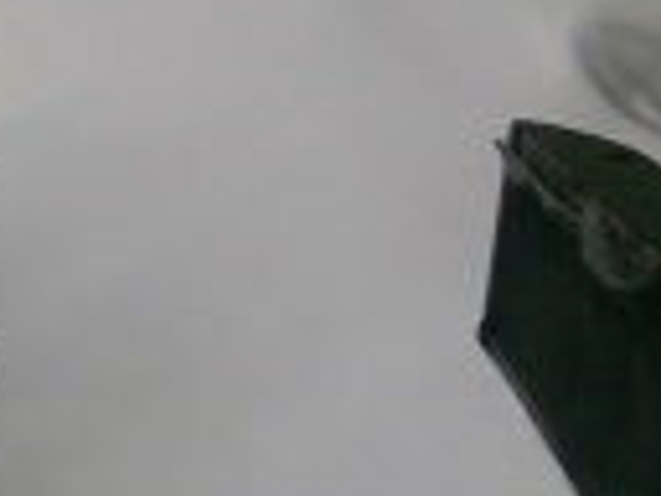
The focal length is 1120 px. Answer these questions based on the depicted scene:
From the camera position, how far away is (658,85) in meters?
0.322

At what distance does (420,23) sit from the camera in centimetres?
33.8

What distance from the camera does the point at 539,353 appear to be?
0.106 meters

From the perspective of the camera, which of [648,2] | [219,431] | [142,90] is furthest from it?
[648,2]

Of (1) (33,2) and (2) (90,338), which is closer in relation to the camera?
(2) (90,338)

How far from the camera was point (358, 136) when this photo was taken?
0.972ft

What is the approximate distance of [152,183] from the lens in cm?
26.5

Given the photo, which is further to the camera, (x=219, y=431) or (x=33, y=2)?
(x=33, y=2)

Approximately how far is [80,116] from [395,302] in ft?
0.294

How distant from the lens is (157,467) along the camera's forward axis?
0.705 ft

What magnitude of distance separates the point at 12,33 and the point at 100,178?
5.6 centimetres

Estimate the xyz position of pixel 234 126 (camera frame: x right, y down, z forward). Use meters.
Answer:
(-0.025, -0.031, 0.287)

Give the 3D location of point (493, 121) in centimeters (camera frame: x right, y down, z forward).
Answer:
(4.3, -3.4, 31.5)

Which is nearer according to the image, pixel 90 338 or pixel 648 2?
pixel 90 338

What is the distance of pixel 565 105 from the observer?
1.077ft

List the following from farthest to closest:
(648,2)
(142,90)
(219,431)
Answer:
(648,2)
(142,90)
(219,431)

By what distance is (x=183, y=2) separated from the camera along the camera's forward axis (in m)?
0.316

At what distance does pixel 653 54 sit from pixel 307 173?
10.5cm

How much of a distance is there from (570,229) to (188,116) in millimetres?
195

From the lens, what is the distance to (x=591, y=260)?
0.097m

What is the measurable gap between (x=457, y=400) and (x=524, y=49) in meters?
0.136

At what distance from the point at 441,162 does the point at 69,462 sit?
5.26 inches

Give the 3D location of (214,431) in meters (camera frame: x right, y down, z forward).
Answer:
(-0.024, 0.037, 0.224)
